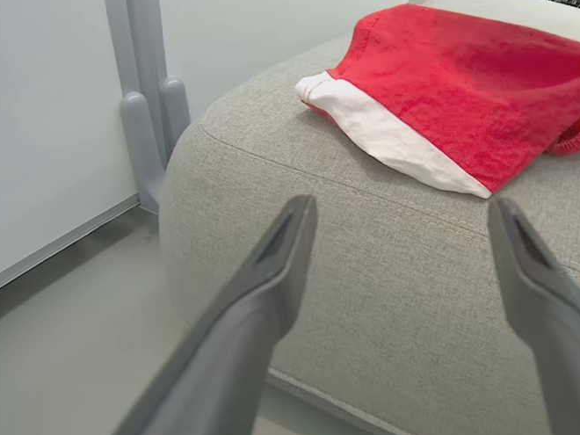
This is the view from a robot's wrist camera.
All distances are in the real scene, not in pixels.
d(the spot at pixel (4, 12), the spot at pixel (367, 5)): 34.0 inches.
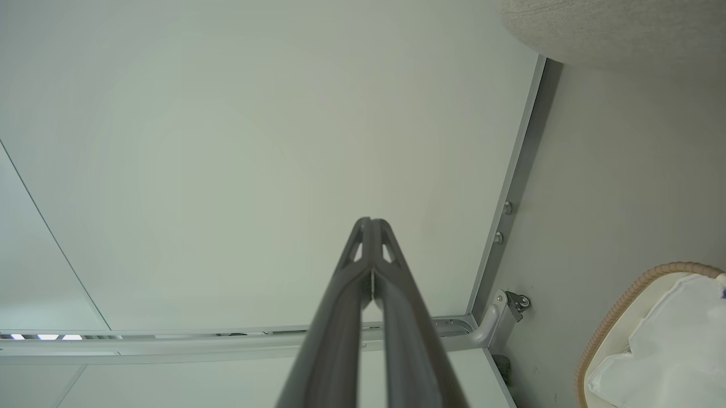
d(the spot at pixel (627, 227), the spot at pixel (522, 109)): 12.2 inches.
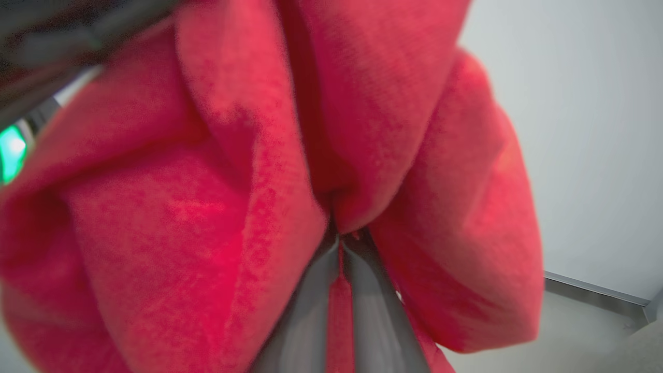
d(the spot at pixel (577, 141), the spot at pixel (522, 55)): 7.0 inches.
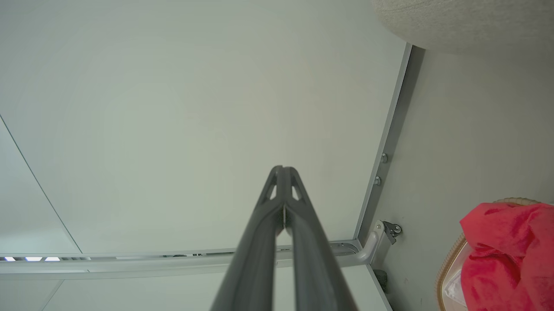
d(the spot at pixel (217, 172), the spot at pixel (265, 43)): 16.5 inches.
